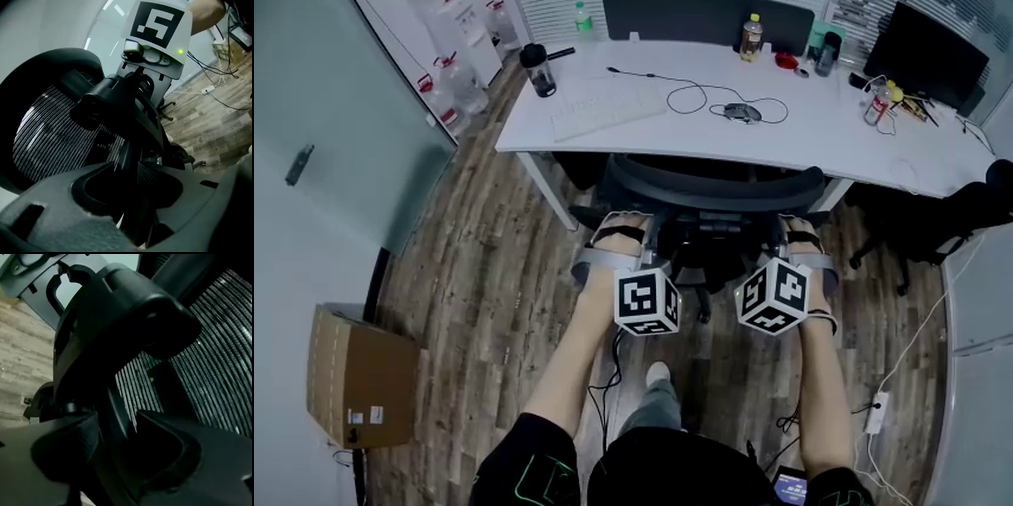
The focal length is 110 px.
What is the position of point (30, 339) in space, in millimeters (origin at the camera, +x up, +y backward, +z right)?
(422, -961, -1097)

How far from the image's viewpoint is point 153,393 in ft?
3.501

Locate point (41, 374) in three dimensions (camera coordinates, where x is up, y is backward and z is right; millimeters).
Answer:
(24, -965, -863)

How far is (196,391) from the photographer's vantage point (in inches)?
35.46

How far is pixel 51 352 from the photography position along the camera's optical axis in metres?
1.155

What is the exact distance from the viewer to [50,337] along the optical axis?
1214 millimetres

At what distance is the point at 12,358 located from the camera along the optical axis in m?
0.742

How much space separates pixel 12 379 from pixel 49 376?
1.237ft

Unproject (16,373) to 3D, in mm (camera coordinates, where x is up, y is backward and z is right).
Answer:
(15, -757, -995)

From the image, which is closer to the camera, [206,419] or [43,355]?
[206,419]

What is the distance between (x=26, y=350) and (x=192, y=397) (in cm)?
167.1

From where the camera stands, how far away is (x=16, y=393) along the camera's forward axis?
713 mm

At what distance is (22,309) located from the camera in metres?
0.927

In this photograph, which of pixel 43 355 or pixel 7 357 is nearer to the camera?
pixel 7 357

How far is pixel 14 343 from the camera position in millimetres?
786

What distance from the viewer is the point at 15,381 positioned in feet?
2.388

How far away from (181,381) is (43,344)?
5.107ft

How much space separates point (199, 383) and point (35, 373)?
1521mm

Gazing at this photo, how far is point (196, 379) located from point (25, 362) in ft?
5.281

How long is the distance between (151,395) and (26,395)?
1134mm
